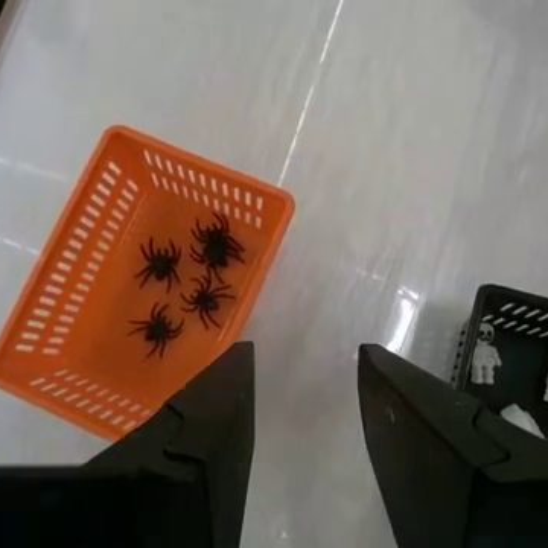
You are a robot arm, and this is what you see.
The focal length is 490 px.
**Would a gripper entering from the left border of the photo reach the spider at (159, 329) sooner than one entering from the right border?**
Yes

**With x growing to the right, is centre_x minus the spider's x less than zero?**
No

